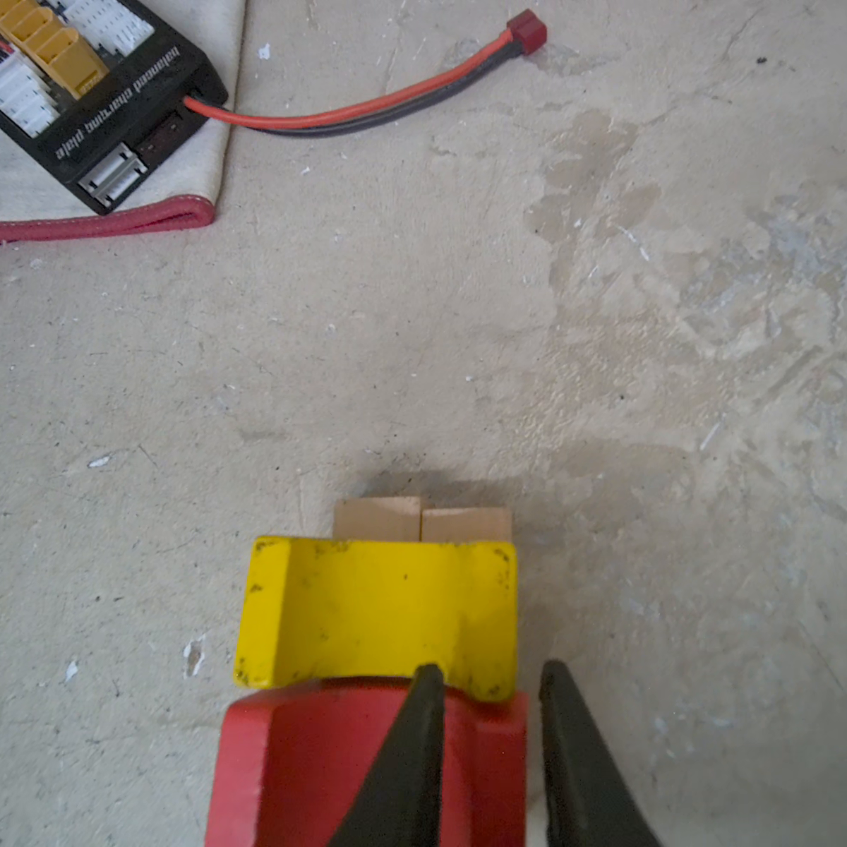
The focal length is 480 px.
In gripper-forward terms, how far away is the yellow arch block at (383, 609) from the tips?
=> 1.4 cm
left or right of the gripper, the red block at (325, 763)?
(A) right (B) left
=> (B)
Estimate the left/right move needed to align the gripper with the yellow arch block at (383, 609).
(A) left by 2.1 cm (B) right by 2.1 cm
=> (A)
